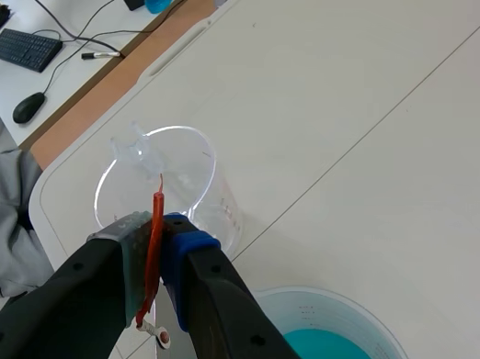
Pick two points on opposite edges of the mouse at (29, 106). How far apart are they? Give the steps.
True span ≈ 10.8 cm
Opposite edges: (15, 121), (43, 93)
Span in the image = √((43 − 15)² + (121 − 93)²) = 40 px
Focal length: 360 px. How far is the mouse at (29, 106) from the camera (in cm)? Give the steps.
Distance = focal length × true span / span in the image = 360 × 10.8 / 40 = 97.2 cm
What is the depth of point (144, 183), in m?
0.284
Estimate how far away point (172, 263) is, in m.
0.108
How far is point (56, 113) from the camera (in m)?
0.913
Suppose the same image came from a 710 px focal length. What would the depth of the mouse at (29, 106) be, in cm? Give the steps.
Distance = focal length × true span / span in the image = 710 × 10.8 / 40 = 191.7 cm
